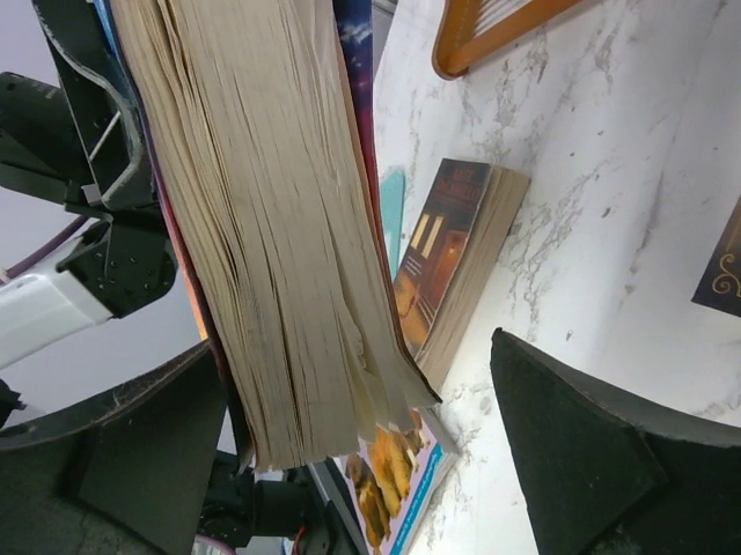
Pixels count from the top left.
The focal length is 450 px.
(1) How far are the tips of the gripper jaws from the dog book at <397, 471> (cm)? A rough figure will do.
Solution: approximately 28 centimeters
